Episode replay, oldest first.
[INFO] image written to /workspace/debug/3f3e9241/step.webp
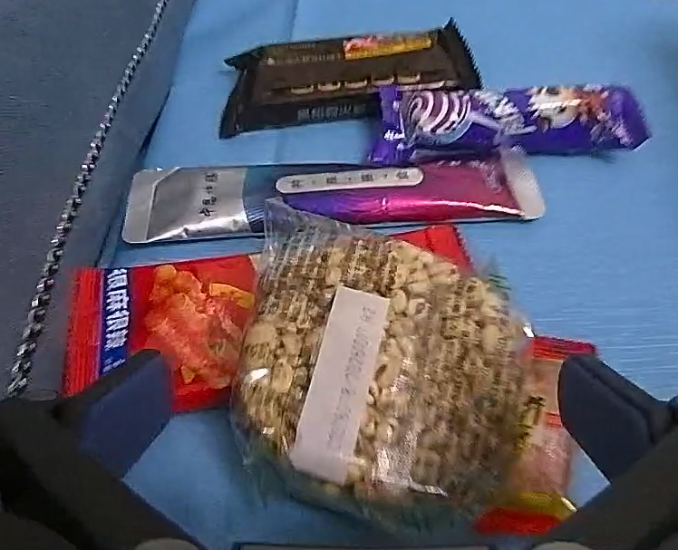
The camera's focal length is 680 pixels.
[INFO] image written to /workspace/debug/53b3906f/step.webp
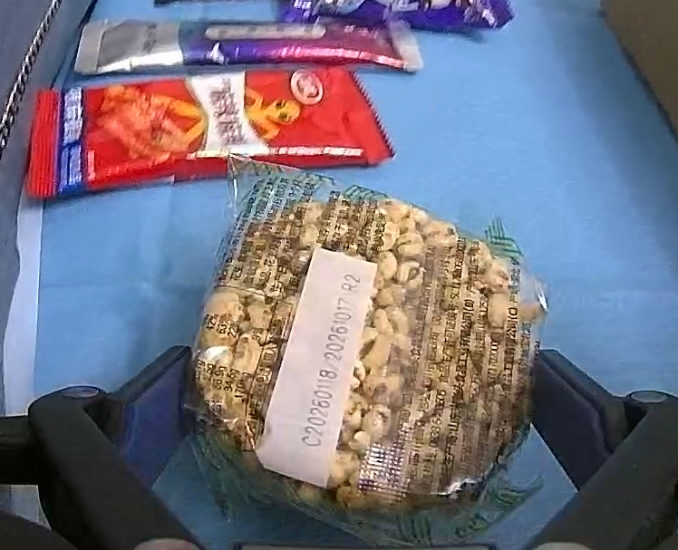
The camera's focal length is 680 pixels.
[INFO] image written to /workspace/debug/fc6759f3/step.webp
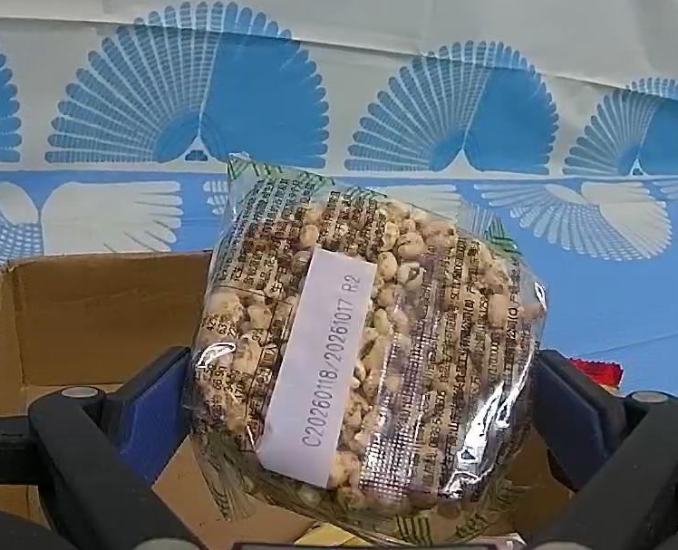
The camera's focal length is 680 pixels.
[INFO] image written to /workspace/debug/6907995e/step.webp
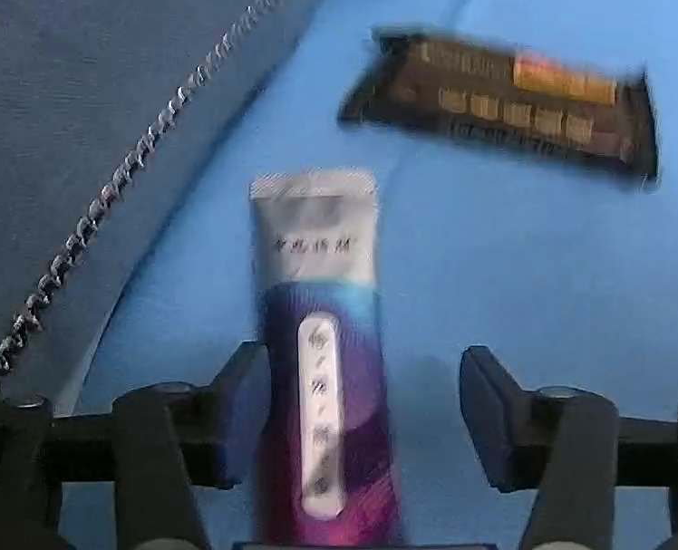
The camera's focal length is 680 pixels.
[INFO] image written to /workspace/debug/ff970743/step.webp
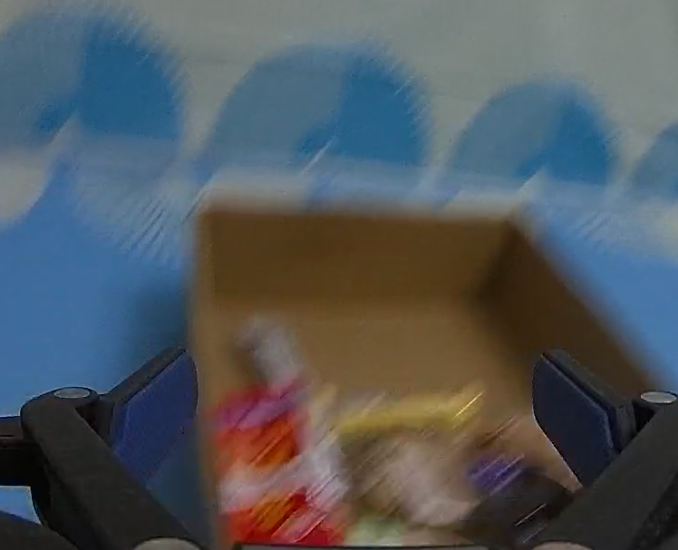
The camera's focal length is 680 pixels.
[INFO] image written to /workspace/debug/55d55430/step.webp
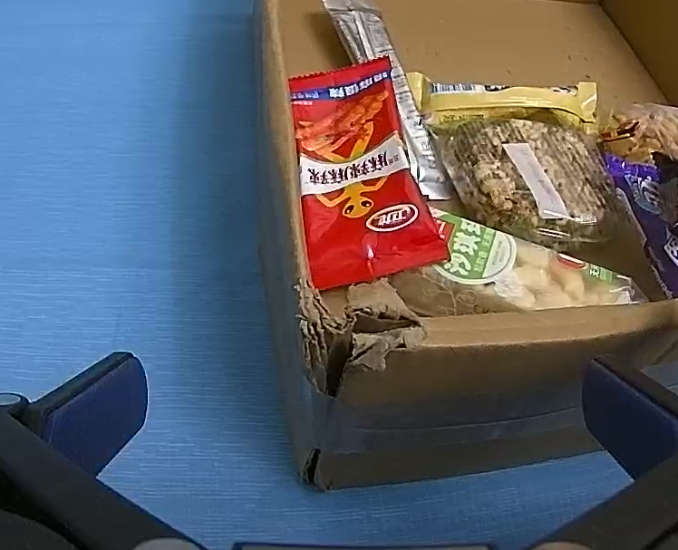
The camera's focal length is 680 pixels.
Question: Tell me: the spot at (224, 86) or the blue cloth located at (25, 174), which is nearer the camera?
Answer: blue cloth located at (25, 174)

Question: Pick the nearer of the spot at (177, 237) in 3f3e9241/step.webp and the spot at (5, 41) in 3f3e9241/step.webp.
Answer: spot at (5, 41) in 3f3e9241/step.webp

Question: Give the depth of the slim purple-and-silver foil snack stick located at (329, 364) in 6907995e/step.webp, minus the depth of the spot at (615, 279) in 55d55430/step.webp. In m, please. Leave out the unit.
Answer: -0.14

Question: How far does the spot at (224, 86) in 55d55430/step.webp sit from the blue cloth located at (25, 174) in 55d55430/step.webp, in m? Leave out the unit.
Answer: 0.14

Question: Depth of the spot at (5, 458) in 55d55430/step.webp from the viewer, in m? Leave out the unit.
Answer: 0.08

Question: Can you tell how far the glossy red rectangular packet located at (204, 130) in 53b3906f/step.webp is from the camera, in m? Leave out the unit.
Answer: 0.26

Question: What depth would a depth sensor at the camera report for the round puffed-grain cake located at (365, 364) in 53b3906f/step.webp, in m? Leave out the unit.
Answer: 0.14

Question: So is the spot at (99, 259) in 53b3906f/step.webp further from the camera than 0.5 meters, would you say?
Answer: No.

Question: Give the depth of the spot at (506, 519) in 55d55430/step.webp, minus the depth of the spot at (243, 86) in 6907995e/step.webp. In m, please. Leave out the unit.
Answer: 0.04

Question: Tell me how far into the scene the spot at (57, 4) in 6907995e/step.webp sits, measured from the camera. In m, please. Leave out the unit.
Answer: 0.12

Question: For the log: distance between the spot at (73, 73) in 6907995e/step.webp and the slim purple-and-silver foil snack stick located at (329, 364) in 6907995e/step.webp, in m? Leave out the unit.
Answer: 0.09

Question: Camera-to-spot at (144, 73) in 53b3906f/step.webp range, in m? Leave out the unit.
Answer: 0.28

